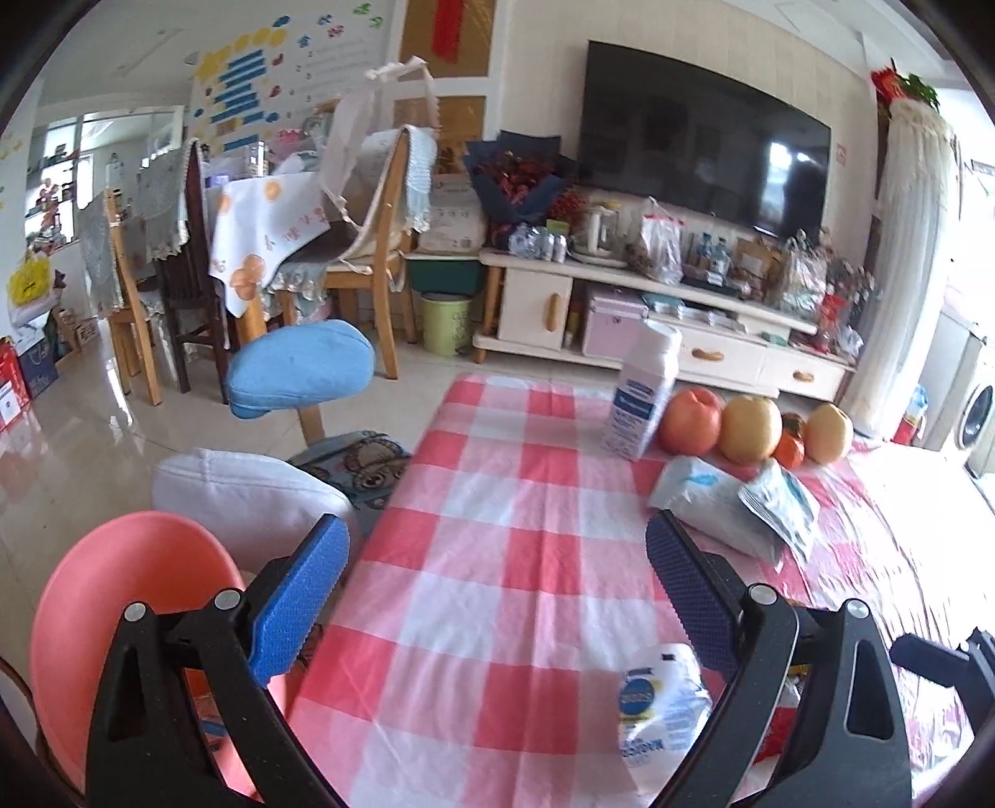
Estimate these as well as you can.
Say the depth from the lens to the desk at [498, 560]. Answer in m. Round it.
0.26
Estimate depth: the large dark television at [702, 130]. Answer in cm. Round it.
110
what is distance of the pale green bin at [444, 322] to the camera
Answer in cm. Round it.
149
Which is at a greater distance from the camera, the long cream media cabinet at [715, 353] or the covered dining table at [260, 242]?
long cream media cabinet
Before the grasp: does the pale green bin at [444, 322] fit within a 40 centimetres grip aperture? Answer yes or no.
yes
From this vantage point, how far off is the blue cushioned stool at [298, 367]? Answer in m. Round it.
0.54
